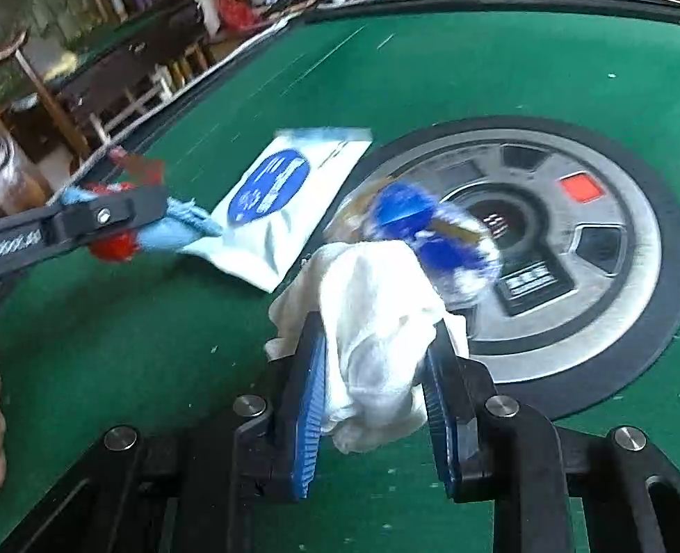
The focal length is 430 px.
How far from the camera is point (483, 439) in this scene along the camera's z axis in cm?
7.7

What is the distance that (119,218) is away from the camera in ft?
0.59

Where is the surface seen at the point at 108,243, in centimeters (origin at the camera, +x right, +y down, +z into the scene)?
(-11.6, -1.4, 19.3)

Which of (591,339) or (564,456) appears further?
(591,339)

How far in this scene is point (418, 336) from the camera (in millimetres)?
108

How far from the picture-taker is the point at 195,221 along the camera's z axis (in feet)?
0.75

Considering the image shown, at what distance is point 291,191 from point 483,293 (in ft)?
0.44

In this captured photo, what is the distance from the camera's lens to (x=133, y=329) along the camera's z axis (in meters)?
0.26

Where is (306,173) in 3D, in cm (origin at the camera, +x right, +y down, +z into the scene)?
(-2.2, -6.6, 27.3)

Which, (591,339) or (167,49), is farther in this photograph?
(167,49)

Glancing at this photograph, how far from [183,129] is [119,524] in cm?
47.5

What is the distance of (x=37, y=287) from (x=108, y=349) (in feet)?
0.52

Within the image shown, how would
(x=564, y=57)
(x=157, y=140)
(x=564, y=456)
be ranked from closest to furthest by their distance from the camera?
1. (x=564, y=456)
2. (x=564, y=57)
3. (x=157, y=140)

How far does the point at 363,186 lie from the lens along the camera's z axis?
0.932 ft

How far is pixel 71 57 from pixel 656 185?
6.913ft

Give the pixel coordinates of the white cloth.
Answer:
(377, 326)

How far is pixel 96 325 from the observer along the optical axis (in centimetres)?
27.6

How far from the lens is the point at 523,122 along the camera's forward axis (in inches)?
11.09
